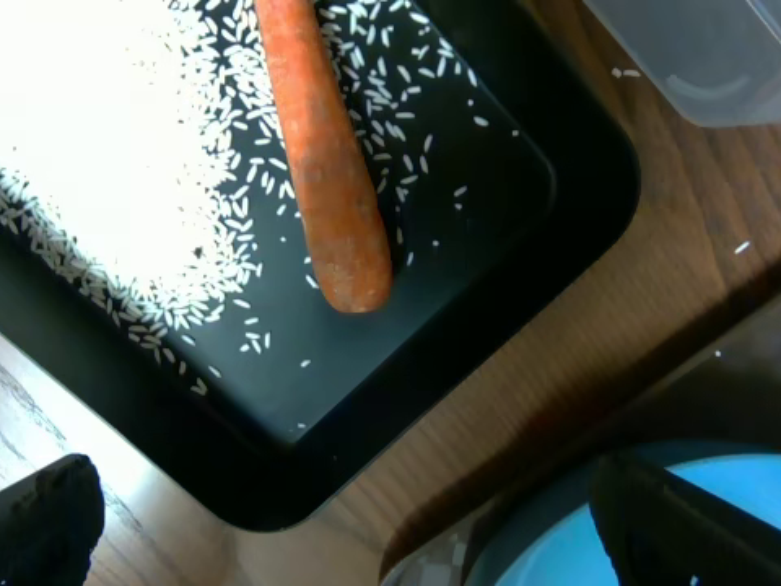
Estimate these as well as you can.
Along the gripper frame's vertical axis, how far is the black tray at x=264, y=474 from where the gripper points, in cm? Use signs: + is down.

9.0

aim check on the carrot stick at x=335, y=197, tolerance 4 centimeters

Yes

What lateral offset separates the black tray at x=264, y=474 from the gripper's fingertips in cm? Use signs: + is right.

-3.1

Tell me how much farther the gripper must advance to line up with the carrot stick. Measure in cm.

10.5

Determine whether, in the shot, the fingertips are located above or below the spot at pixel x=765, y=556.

Above

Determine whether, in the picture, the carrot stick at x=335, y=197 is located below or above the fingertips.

Above

